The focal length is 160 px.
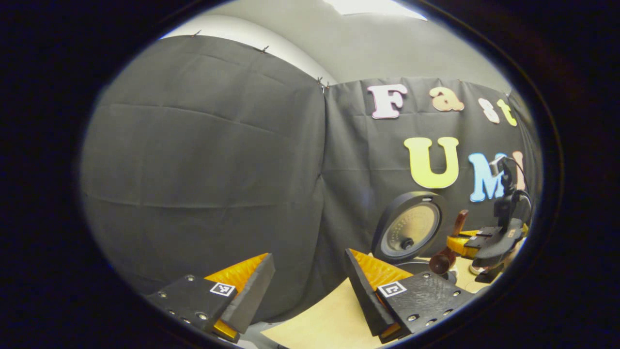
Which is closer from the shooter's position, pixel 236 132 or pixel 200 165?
pixel 200 165

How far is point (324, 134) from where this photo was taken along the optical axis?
44.80 inches

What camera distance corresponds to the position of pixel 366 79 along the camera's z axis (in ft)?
3.385

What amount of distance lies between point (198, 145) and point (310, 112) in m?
0.807

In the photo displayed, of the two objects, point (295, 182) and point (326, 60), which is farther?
point (326, 60)

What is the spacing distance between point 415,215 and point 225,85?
3.347ft

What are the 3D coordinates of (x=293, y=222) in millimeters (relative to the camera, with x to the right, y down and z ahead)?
(-96, 303, 853)

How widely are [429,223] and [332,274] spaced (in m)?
0.958

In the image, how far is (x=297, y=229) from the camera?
869 millimetres

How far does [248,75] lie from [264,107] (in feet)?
0.882

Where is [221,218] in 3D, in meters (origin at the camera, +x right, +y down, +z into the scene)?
(-0.379, 0.205, 0.559)

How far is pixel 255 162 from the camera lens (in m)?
0.706

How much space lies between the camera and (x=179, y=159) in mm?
436

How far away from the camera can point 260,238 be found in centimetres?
68.3

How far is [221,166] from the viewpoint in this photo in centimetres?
57.7

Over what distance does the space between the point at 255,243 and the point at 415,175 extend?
37.57 inches

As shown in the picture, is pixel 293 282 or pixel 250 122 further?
pixel 293 282

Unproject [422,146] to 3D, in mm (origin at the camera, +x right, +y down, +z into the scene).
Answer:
(672, -208, 738)

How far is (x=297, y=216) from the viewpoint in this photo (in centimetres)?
87.7

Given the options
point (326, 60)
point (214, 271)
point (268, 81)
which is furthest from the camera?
point (326, 60)

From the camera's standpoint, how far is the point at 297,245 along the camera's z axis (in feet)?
2.794

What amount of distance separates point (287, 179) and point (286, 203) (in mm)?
152

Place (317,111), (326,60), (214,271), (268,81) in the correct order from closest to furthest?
(214,271), (268,81), (317,111), (326,60)
